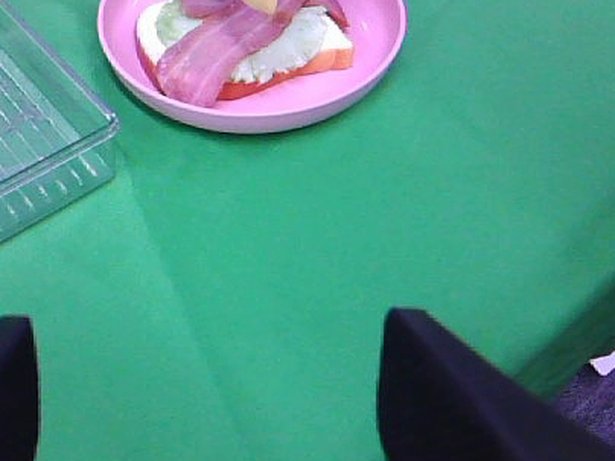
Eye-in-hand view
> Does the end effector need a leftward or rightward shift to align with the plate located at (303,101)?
It's right for the plate located at (303,101).
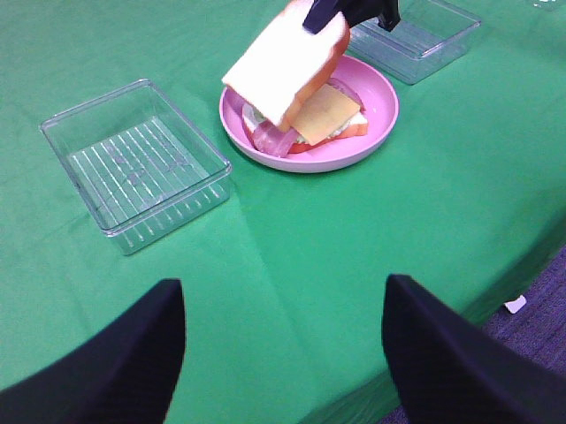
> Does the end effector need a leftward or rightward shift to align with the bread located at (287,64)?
It's right for the bread located at (287,64).
